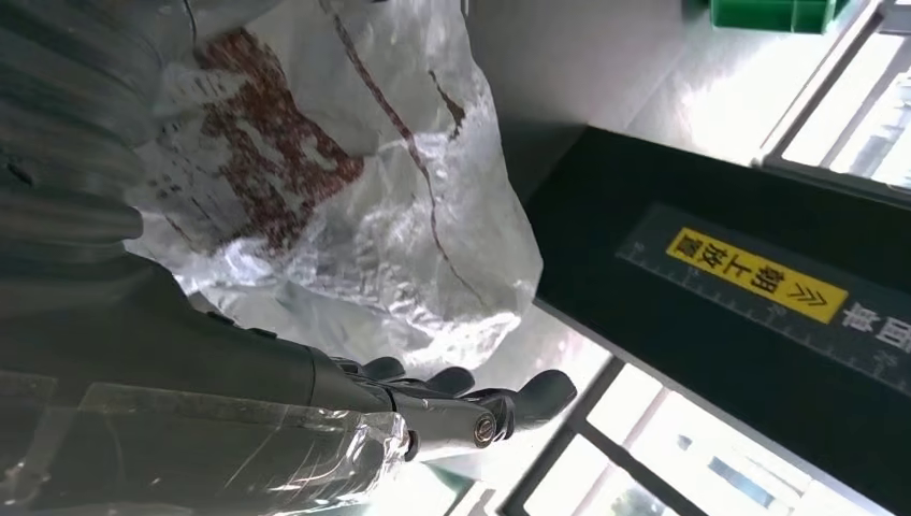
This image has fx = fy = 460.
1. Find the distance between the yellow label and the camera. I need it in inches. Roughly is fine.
9 inches
